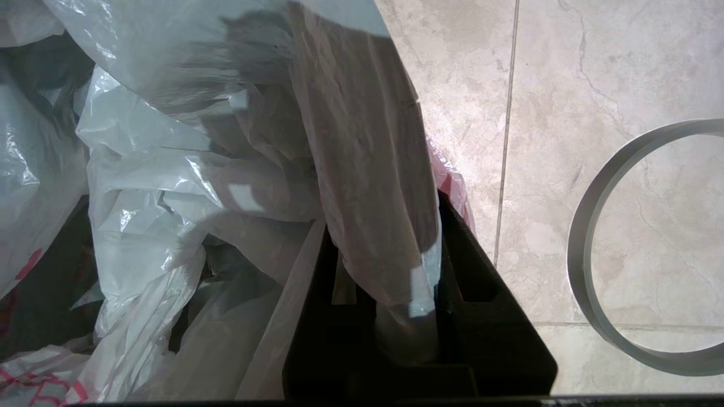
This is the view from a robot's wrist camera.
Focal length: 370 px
> distance camera the surface at <505, 244>
Reply in plain English.
The surface at <505, 244> lies at roughly 12.9 inches from the camera.
> In this picture, how far from the camera is the surface at <589, 330>? Reply in plain English.
Seen from the camera, the surface at <589, 330> lies at a depth of 13.9 inches.
> How far off is the surface at <615, 18> from whoever took this picture? Reply in plain English.
Along the camera's viewing axis, the surface at <615, 18> is 11.9 inches out.
> Checking: how far is the surface at <682, 211> from the surface at <643, 304>? Reply in plain English.
The vector from the surface at <682, 211> to the surface at <643, 304> has a length of 3.8 inches.
> What's the distance between the surface at <589, 330> and the surface at <576, 220>? Reply in plain English.
The surface at <589, 330> and the surface at <576, 220> sit about 4.5 inches from each other.
> Give the depth of the surface at <576, 220> relative to the camera. Reply in plain English.
Looking through the camera, the surface at <576, 220> is about 13.0 inches away.
